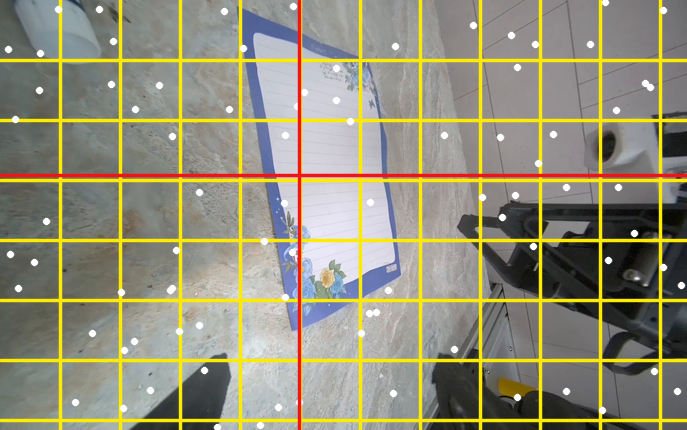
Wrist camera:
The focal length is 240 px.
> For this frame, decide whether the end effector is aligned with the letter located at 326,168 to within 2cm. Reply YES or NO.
NO
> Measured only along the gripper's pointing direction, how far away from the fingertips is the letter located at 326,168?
About 18cm, forward only.
